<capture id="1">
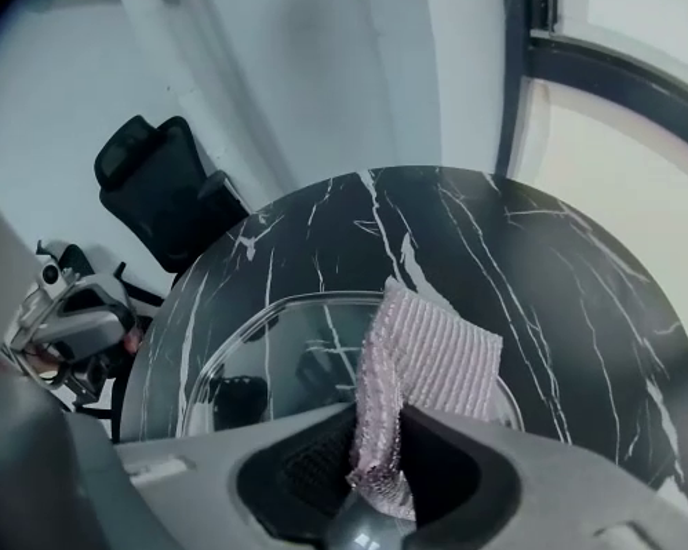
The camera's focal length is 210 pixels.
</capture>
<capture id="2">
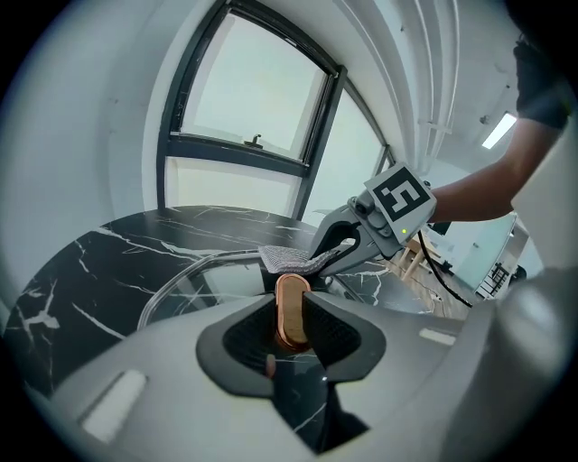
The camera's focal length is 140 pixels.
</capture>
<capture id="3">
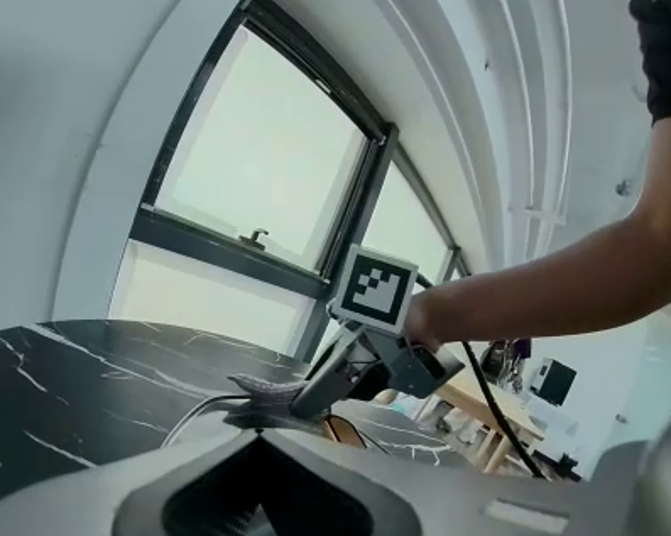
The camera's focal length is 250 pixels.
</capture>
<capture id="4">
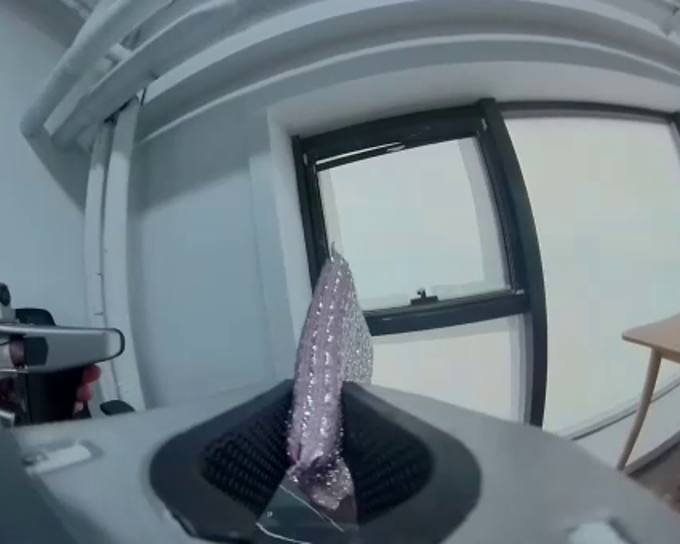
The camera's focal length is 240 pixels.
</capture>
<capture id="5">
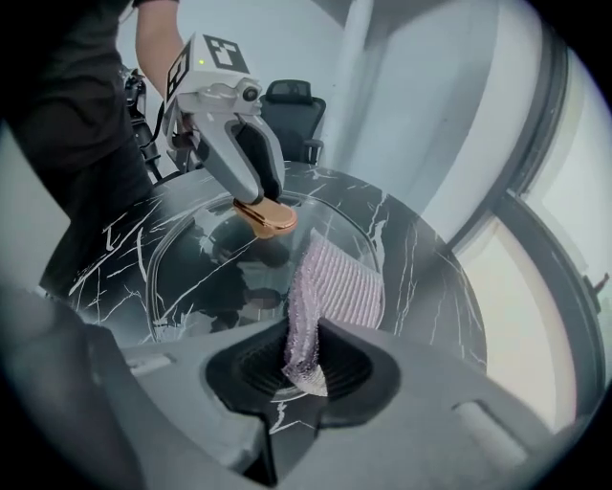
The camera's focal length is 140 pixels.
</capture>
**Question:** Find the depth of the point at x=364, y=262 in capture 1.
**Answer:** 22.2 cm

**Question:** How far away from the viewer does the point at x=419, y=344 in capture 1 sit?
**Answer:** 10.9 cm

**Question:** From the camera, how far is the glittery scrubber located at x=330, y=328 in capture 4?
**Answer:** 11.2 cm

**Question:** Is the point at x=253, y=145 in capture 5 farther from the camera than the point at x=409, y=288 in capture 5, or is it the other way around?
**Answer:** the point at x=409, y=288 in capture 5

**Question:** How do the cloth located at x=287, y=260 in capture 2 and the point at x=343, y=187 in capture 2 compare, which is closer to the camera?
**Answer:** the cloth located at x=287, y=260 in capture 2

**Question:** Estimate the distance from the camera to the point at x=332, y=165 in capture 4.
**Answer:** 103.2 cm

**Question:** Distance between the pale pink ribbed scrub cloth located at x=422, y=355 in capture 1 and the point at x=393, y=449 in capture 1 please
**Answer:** 5.3 cm

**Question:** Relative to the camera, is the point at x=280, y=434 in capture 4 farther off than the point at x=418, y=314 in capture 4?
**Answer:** no

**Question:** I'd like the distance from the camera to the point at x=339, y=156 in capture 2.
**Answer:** 120.9 cm

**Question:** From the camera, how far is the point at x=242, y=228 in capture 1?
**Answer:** 38.5 cm

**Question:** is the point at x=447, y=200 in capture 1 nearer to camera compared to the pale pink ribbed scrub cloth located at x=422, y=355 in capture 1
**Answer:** no

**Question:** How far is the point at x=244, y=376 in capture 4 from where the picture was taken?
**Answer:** 80.7 cm

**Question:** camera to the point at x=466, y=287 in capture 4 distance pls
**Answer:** 101.7 cm

